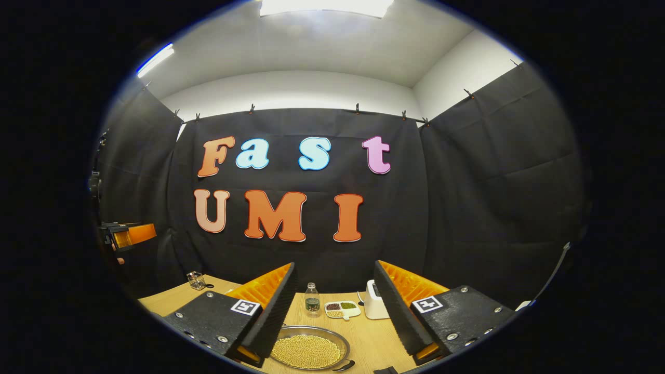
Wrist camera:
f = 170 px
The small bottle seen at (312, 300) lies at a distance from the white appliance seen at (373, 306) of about 22.9 cm.
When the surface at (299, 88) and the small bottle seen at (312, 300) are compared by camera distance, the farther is the surface at (299, 88).
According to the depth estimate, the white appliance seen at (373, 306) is 45.8 cm from the camera.
